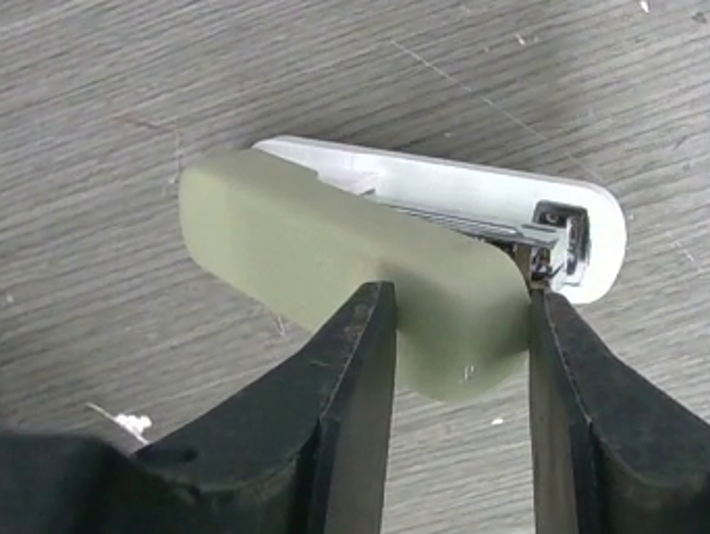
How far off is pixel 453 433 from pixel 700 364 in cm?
7.7

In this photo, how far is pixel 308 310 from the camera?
0.18 metres

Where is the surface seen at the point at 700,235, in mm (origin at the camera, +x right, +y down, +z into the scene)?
(98, -9, 221)

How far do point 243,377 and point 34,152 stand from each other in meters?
0.09

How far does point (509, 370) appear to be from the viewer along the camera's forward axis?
5.72 inches

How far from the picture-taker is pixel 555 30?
0.21m

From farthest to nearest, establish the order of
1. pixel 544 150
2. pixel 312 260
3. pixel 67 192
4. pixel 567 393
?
pixel 67 192 → pixel 544 150 → pixel 312 260 → pixel 567 393

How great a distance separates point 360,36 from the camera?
0.22 meters

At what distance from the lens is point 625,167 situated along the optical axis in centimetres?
22.0

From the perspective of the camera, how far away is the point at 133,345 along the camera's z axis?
0.26 metres

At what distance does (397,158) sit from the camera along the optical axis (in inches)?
8.05

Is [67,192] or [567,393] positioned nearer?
[567,393]

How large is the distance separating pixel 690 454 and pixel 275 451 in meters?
0.04

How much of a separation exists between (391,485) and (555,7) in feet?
0.50

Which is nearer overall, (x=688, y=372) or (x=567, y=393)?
(x=567, y=393)

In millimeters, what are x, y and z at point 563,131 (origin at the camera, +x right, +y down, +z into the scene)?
(58, -38, 220)

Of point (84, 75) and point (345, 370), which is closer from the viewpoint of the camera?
point (345, 370)

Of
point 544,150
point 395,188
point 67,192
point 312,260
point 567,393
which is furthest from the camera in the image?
point 67,192

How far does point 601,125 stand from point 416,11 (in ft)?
0.20

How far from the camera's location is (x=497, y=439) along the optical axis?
24.9cm

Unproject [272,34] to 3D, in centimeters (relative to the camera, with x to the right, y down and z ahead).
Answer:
(-2.2, -6.5, 22.7)

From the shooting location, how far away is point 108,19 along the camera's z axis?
0.769 feet

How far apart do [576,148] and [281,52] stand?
0.09 meters
